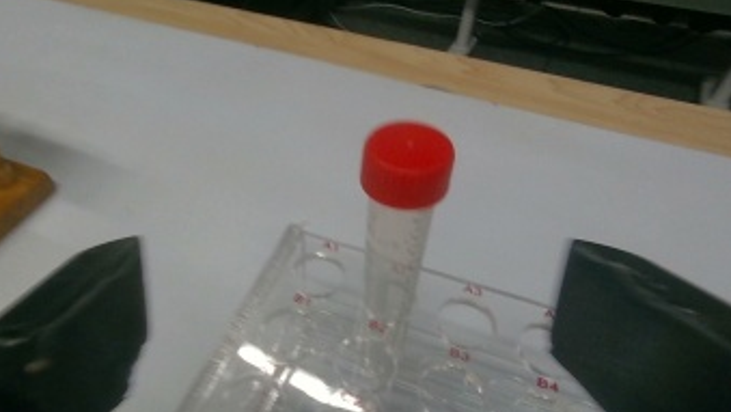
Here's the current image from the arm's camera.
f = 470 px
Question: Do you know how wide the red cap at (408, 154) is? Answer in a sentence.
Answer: To fit around the red cap at (408, 154), the fingers should spread 1.9 cm.

